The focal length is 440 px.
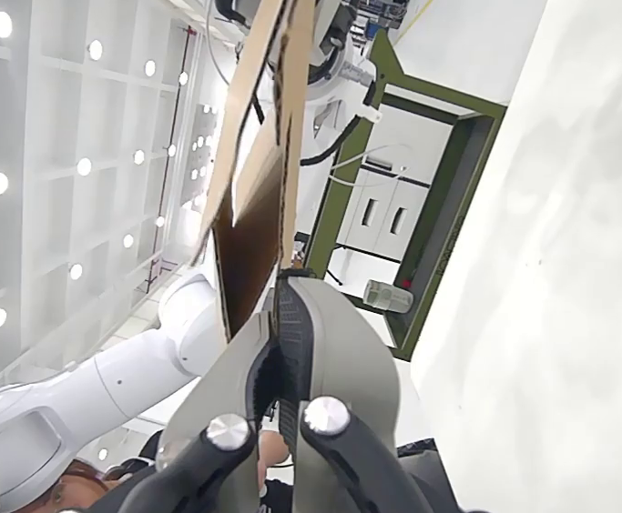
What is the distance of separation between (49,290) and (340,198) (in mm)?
5252

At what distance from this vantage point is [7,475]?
41.7 cm

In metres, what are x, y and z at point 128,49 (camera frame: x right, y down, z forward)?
(-2.463, -2.721, 5.929)

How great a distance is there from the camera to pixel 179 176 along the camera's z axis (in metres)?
7.178

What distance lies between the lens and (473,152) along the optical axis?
1299mm

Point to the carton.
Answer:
[252, 254]

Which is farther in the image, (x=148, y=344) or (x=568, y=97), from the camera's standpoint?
(x=148, y=344)

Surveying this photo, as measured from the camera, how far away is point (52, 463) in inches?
17.94

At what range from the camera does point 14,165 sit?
4426 mm

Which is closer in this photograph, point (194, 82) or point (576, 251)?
point (576, 251)

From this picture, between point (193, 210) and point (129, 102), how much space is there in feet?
6.102

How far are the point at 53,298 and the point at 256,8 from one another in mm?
5866

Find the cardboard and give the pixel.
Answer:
(258, 147)

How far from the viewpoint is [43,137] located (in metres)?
4.762

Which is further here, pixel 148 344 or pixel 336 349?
pixel 148 344

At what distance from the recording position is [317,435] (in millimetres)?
81

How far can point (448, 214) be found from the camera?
4.419 ft

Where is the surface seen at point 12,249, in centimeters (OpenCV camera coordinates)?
(-324.8, -7.7, 451.2)

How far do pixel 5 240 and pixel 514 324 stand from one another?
17.513 ft

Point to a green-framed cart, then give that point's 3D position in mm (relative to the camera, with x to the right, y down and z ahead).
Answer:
(455,147), at (419, -323, 1378)
